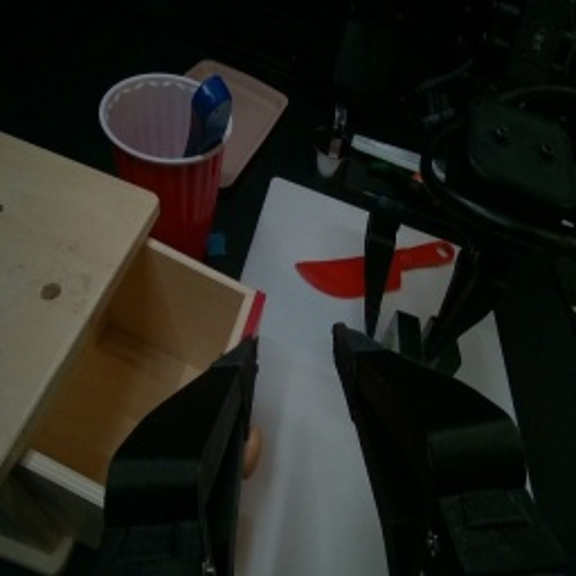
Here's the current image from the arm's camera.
What's the distance to the spot at <354, 316> from the camera position? Estimated at 336 mm.
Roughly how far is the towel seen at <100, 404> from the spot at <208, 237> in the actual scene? I can't see the towel here.
How far is the spot at <93, 500> to the spot at <199, 511>? Close to 95 mm.
Which one is more in the foreground, the spot at <212, 453> or the red toy knife? Should be the spot at <212, 453>.
